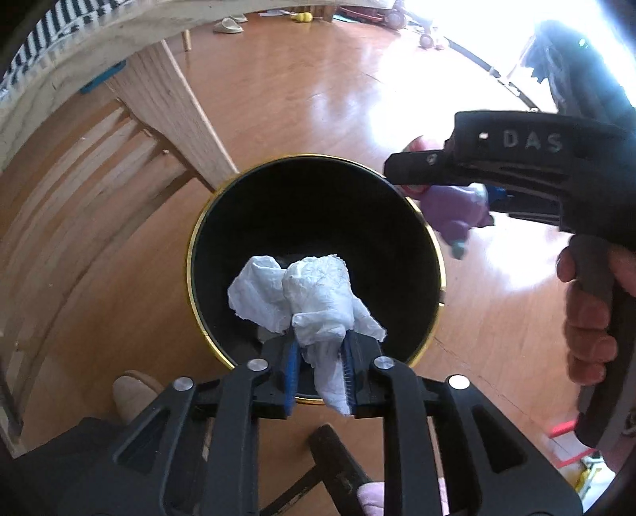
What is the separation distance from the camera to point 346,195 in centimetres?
28.1

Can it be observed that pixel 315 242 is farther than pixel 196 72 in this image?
No

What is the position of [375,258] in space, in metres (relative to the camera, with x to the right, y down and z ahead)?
(0.074, 0.000, 0.314)

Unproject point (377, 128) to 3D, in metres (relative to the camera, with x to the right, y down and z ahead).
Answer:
(0.195, -0.429, 0.710)

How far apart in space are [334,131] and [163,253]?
568 millimetres

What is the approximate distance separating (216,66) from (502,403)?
1608mm

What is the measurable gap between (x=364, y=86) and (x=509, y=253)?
0.84 metres

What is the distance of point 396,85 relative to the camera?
0.89 m

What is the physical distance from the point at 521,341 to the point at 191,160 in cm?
88.6

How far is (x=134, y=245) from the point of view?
0.44 metres

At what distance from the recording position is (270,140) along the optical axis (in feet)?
1.98

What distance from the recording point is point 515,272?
61.5 cm

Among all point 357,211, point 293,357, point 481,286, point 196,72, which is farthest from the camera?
point 196,72

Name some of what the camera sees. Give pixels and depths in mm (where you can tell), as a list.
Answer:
- crumpled white tissue [314, 290]: 104 mm
- toy [453, 210]
- slipper [131, 393]

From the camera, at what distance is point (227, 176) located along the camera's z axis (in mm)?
244

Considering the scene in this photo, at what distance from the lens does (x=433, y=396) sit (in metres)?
0.06

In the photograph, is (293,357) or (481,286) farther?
(481,286)

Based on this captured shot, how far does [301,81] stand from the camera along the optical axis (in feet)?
2.46
